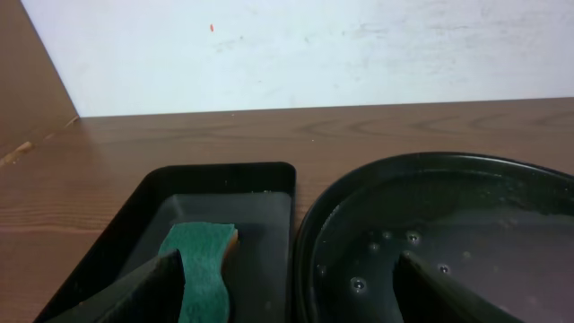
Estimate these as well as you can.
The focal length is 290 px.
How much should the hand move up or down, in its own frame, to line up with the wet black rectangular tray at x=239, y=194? down by 132 mm
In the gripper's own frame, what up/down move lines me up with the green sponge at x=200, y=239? down by 115 mm
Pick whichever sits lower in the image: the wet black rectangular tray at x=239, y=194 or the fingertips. the fingertips
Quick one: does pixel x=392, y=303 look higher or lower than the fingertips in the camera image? lower
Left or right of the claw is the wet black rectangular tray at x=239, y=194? left
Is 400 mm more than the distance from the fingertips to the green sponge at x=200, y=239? yes
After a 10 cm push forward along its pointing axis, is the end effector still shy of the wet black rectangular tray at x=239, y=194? yes
